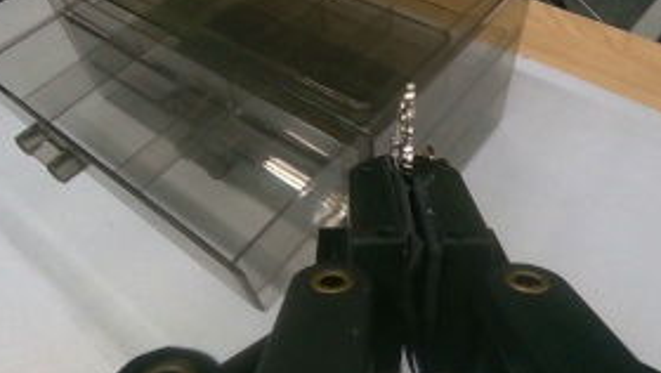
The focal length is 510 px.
**Question:** What depth would a depth sensor at the camera report for the surface at x=640, y=102?
(A) 1.376 metres
(B) 0.342 metres
(C) 0.544 metres
(D) 0.865 metres
**Answer:** (B)

**Question:** What's the depth to the surface at x=579, y=60?
(A) 0.599 metres
(B) 0.372 metres
(C) 0.231 metres
**Answer:** (B)

**Question:** Is the surface at x=586, y=152 in front of the surface at x=241, y=345, as seen from the camera?
(A) Yes
(B) No
**Answer:** (B)

**Question:** quick q: the surface at x=603, y=171 under 0.46 metres from the cam?
(A) No
(B) Yes
**Answer:** (B)

**Question:** I need to know: is the surface at x=371, y=267 nearer the camera than the surface at x=185, y=76 is?
(A) No
(B) Yes
**Answer:** (B)

**Question:** distance the surface at x=185, y=76 and the surface at x=603, y=171
(A) 0.091 metres
(B) 0.056 metres
(C) 0.145 metres
(D) 0.233 metres
**Answer:** (D)

